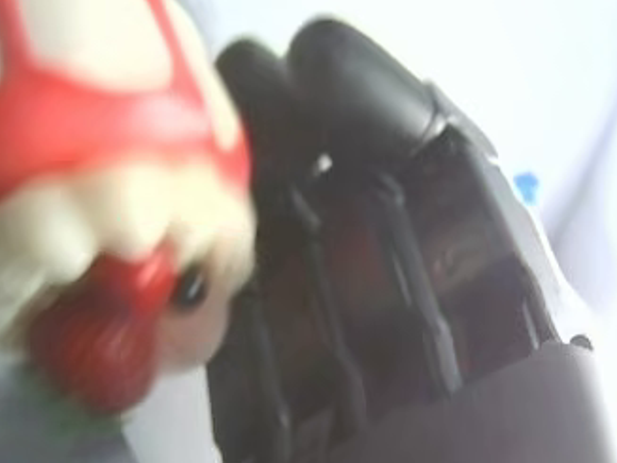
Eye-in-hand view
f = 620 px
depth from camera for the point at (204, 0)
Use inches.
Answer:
around 5.7in
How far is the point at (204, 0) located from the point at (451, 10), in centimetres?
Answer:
around 8.2cm
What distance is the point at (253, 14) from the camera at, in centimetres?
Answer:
around 15.5cm
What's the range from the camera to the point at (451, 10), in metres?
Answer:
around 0.194m
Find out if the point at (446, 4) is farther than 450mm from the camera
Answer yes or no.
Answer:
no
